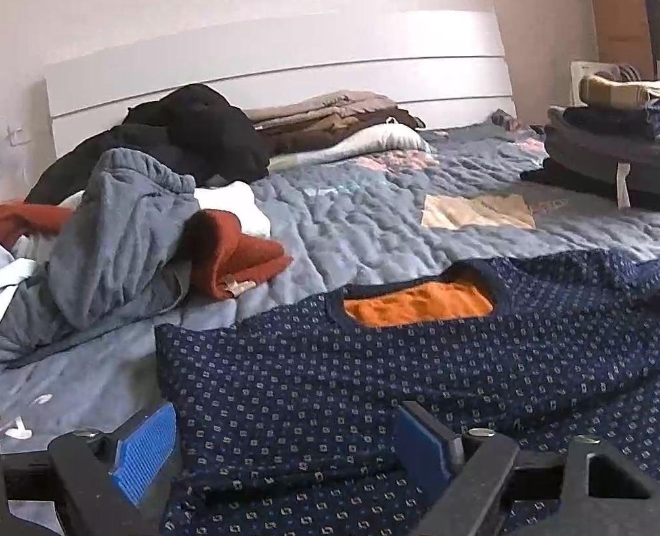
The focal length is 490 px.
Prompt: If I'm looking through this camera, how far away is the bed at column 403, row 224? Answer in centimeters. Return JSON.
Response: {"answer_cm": 74.3}

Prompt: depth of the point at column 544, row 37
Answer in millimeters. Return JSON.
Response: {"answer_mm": 1761}

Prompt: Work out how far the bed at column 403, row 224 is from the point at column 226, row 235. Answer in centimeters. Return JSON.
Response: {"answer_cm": 31.7}

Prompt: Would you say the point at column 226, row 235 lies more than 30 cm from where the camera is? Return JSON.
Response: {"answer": true}

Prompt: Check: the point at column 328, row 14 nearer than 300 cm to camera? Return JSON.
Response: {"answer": true}

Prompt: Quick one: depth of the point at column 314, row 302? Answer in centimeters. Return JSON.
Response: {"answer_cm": 45.7}

